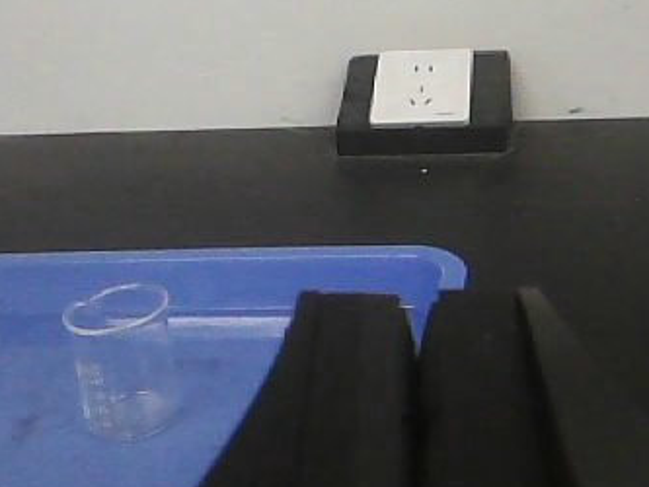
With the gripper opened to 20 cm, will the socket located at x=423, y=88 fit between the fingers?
Yes

